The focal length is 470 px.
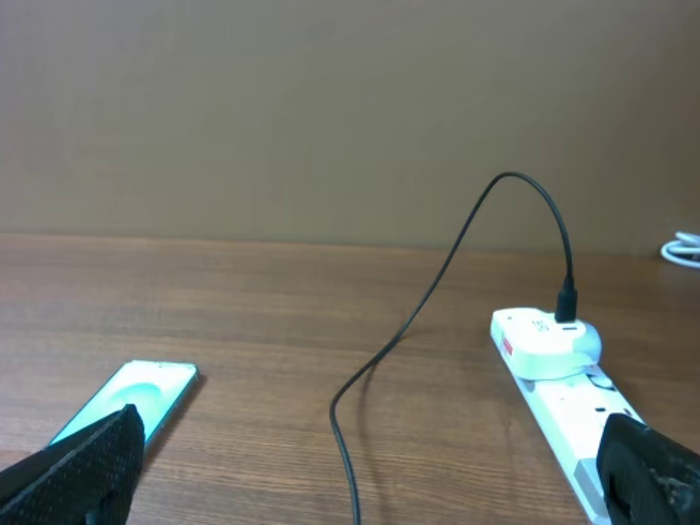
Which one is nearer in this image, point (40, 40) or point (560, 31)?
point (560, 31)

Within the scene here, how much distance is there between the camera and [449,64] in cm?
53.1

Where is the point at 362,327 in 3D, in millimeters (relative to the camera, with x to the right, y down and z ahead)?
(13, 63, 461)

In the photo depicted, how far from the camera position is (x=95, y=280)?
566mm

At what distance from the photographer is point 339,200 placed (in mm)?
624

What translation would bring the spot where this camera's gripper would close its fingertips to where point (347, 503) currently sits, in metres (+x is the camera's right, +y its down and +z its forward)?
(-0.005, 0.112, 0.193)

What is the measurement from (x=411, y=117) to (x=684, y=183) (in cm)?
34.1

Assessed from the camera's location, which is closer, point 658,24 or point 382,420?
point 382,420

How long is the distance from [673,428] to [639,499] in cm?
32.2

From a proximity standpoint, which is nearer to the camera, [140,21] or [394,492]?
[394,492]

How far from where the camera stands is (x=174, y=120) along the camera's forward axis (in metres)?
0.606

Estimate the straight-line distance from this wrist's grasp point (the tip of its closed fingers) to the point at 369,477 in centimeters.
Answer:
23.4

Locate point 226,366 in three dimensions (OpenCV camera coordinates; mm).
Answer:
(-105, 90, 413)

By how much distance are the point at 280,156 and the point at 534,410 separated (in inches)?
16.70

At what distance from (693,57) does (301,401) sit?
0.542 metres

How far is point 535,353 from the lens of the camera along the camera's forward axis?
333mm

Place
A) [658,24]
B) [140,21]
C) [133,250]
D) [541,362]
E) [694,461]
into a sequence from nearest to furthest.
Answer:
[694,461] < [541,362] < [658,24] < [140,21] < [133,250]

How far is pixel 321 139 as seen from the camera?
591 mm

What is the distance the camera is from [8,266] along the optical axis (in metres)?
0.605

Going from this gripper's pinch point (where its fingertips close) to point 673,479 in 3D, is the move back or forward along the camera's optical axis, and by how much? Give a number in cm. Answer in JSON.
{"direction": "back", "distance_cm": 2.5}

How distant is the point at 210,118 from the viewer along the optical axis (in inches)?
23.58

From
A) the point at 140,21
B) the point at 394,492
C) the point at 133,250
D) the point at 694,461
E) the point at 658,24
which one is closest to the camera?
the point at 694,461

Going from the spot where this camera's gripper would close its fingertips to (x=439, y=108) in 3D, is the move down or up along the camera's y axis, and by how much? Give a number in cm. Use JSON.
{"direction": "up", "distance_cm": 21.7}

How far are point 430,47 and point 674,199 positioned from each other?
13.86 inches

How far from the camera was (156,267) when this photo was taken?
1.951ft

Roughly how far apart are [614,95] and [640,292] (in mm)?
225

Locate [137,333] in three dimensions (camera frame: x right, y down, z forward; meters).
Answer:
(-0.204, 0.068, 0.464)
